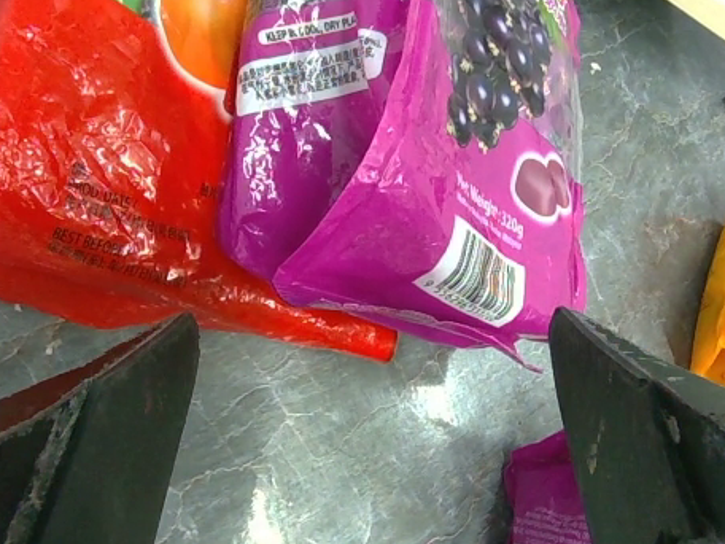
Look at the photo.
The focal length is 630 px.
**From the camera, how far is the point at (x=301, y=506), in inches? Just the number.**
8.1

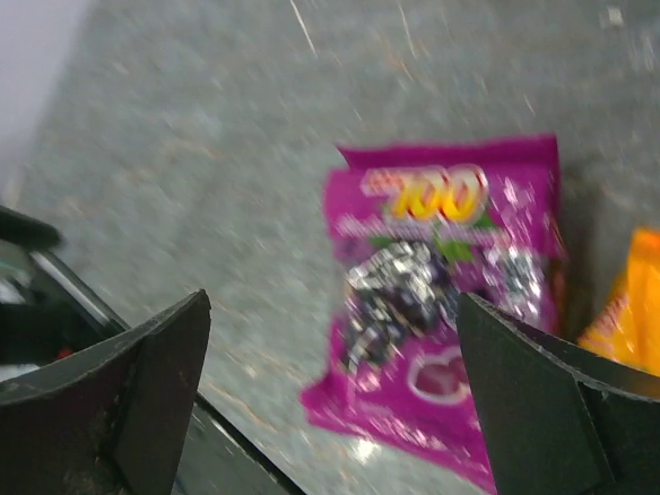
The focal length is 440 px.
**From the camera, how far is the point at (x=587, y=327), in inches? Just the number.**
9.1

